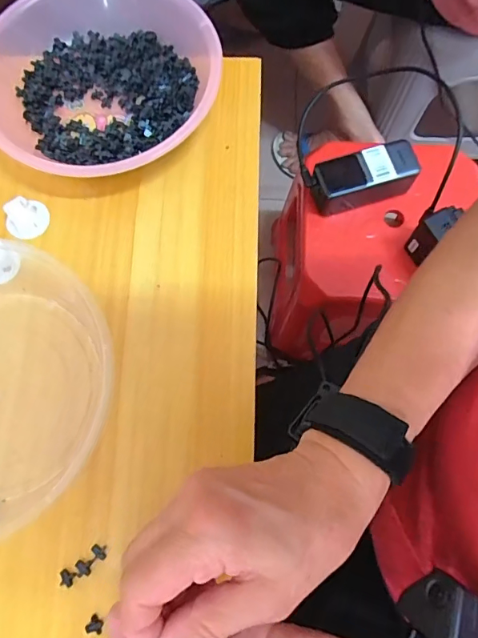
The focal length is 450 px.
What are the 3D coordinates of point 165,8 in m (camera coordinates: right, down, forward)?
(-0.062, -0.259, 0.382)

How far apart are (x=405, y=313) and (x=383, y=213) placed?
1.354 feet

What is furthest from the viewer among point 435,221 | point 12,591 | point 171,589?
point 435,221

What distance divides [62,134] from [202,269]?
6.66 inches

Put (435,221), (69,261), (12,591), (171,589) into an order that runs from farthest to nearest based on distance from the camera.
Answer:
(435,221)
(69,261)
(12,591)
(171,589)

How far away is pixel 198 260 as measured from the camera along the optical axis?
0.344 m

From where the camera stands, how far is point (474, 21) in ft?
2.072

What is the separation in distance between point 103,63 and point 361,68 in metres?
0.640

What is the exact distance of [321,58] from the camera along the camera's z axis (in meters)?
0.762

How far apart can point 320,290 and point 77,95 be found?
0.355 metres

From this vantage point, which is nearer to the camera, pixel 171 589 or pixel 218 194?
pixel 171 589

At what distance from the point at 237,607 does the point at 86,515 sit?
133mm

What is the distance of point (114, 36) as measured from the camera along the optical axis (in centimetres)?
40.6

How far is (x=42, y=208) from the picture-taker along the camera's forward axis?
35.8cm

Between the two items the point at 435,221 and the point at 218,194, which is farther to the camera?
the point at 435,221

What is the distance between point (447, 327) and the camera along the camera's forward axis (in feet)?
0.808

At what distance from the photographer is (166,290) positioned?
336 millimetres

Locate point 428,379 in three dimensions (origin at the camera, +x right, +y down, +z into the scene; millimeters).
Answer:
(101, 32, 239)

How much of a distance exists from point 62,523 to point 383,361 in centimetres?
22.5

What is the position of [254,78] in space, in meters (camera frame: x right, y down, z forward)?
(0.013, -0.211, 0.399)

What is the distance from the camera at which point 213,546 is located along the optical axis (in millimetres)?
182

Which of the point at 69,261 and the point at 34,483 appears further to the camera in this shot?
the point at 69,261

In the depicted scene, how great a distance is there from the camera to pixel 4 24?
38.0 centimetres
